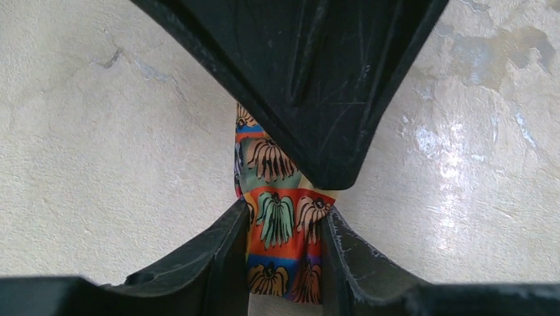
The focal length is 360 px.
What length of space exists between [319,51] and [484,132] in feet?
0.362

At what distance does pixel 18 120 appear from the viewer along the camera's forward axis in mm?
179

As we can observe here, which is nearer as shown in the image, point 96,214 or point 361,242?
point 361,242

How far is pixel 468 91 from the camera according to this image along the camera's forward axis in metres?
0.159

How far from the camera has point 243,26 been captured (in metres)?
0.079

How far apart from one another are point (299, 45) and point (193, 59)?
4.17 inches

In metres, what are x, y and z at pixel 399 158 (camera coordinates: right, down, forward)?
(0.053, 0.000, 0.157)

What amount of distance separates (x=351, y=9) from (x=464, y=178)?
4.25 inches

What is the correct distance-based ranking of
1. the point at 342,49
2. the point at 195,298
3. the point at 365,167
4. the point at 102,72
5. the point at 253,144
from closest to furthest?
the point at 195,298 → the point at 342,49 → the point at 253,144 → the point at 365,167 → the point at 102,72

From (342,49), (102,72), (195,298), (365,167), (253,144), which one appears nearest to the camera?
(195,298)

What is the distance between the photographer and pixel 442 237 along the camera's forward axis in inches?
5.91

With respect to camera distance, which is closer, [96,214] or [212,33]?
[212,33]

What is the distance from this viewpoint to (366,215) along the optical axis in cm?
15.5

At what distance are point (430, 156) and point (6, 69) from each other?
0.679 ft

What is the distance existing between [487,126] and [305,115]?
0.107 m

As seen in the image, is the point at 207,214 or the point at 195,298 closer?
the point at 195,298

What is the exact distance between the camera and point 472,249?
148 mm

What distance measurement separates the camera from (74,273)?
0.169 metres

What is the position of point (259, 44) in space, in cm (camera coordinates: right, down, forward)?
(-0.5, -2.6, 8.2)

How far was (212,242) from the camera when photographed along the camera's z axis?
0.098 metres

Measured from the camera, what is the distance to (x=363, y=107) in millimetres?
91

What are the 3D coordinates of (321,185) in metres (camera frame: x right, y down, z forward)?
(0.012, 0.008, 0.105)

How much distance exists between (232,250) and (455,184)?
106 millimetres
